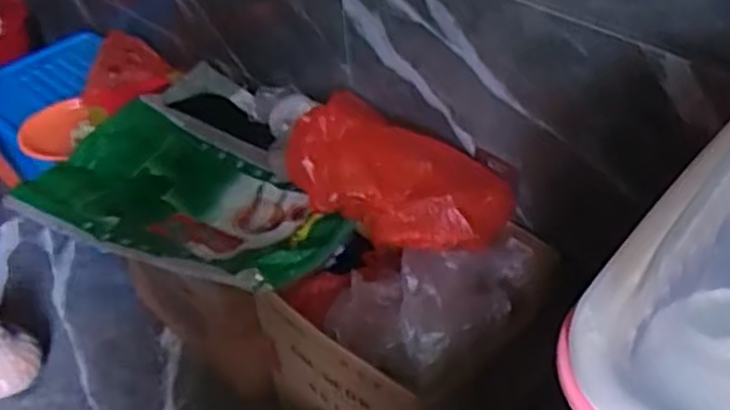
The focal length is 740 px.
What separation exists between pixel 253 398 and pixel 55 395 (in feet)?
1.489

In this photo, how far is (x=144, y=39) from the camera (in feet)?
6.234

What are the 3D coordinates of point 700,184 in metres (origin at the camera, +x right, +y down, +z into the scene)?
(0.244, -0.015, 0.519)

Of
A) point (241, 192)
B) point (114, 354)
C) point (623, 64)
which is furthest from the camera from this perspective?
point (114, 354)

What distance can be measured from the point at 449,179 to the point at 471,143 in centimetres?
15.4

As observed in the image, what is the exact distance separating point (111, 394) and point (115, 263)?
0.377 metres

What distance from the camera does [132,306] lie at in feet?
5.831

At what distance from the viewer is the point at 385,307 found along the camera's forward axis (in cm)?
113.5

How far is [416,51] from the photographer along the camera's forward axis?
1.206 m

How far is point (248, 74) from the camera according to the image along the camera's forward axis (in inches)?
62.71

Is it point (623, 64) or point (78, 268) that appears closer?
point (623, 64)

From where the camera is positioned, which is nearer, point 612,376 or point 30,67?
point 612,376

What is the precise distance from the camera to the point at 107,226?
1240 millimetres

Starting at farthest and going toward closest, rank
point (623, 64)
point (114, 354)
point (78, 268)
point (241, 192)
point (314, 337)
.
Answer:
point (78, 268) > point (114, 354) > point (241, 192) > point (314, 337) > point (623, 64)

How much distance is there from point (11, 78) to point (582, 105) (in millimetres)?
1605

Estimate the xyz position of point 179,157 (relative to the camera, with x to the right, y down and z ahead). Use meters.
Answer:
(-0.340, -0.088, 1.373)

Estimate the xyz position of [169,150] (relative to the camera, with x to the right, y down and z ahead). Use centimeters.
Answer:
(-36.0, -10.3, 138.5)

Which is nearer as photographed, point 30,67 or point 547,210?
point 547,210

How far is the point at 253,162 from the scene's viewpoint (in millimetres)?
1364

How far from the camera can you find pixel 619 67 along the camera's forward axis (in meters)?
0.934

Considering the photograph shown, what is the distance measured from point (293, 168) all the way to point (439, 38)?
0.332 meters

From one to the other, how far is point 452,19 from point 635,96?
29.0 cm

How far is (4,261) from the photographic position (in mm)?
1900
